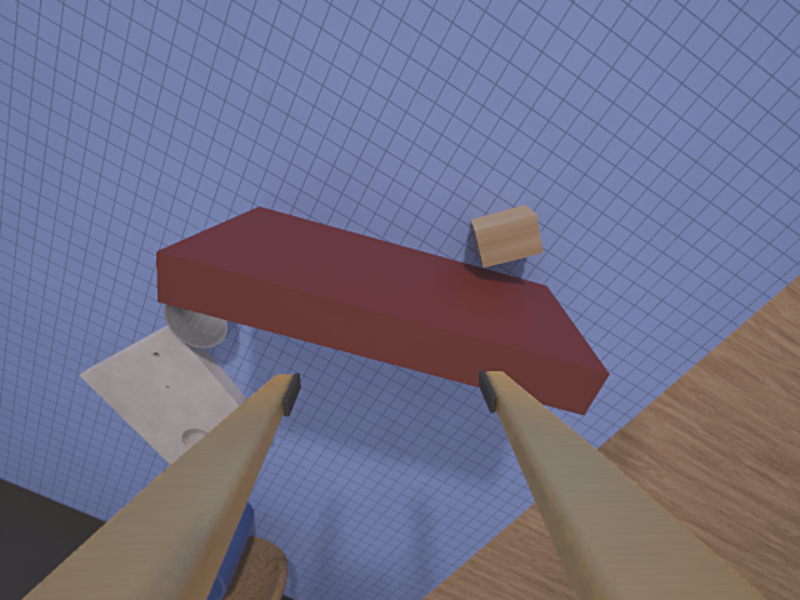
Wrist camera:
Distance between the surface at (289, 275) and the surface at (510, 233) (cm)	13 cm
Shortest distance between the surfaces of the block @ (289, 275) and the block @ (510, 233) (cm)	1 cm
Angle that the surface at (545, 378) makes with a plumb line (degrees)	90°
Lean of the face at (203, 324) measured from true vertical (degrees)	90°
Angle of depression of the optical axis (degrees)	65°
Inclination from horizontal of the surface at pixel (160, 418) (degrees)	0°
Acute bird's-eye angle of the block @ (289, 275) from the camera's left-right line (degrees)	14°
